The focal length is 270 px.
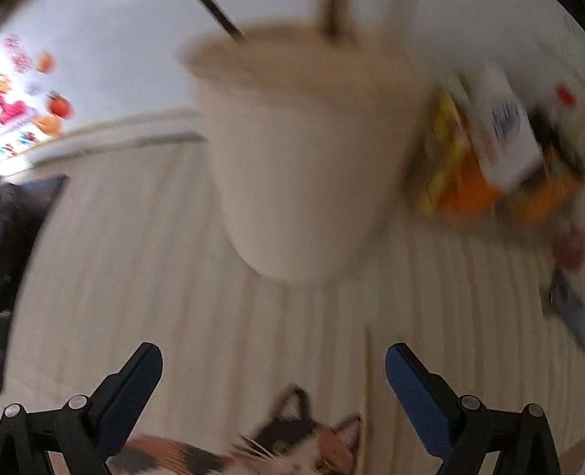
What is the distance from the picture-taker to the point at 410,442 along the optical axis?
184 mm

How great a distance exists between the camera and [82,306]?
24.0 cm

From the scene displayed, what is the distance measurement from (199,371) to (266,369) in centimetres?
6.5

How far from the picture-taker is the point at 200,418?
19.4 centimetres

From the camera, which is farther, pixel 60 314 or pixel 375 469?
pixel 60 314

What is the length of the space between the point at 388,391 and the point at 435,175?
226 millimetres

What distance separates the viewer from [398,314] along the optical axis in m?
0.252

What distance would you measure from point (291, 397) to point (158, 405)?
0.131m

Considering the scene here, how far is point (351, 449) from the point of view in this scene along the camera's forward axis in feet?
0.596

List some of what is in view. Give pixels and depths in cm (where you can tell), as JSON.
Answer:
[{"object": "single chopstick", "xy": [363, 429], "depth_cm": 19.3}, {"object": "table", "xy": [136, 253], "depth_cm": 27.9}, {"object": "cup", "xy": [292, 163]}]

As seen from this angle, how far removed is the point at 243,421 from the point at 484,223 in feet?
1.264

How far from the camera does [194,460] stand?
169mm

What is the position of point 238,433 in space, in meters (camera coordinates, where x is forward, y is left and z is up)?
(0.189, 0.046, -0.173)

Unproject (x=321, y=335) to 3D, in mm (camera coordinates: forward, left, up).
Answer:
(240, -29, -92)

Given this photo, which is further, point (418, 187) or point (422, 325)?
point (418, 187)

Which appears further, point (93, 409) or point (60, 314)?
point (60, 314)

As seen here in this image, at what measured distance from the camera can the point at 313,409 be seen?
0.204 metres

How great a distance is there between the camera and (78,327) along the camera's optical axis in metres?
0.227
